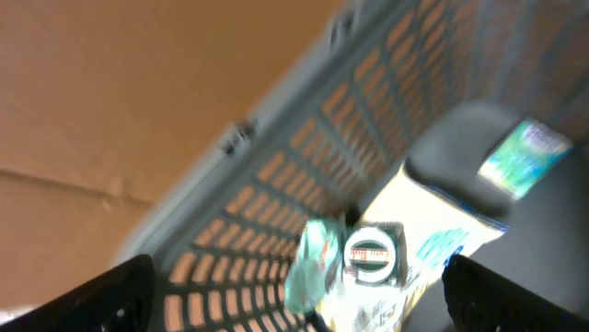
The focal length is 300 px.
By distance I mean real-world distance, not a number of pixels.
> How far is the spot at column 330, row 255 to the spot at column 293, row 120?
around 19.8 centimeters
> How far does the camera sit from the spot at column 291, row 25?
around 40.0 centimeters
> How big is the depth gap between the spot at column 293, row 120 and the spot at column 511, row 298?
around 14.6 centimeters
> Range to the spot at column 386, row 53?
around 22.6 centimeters
> How far is the spot at column 548, row 191 from me, looking through this camera?
around 32.3 centimeters
> Depth to the spot at column 277, row 261, please.
around 34.6 centimeters
> Give the depth of the spot at column 330, row 255 relative to the camera.
around 34.9 centimeters
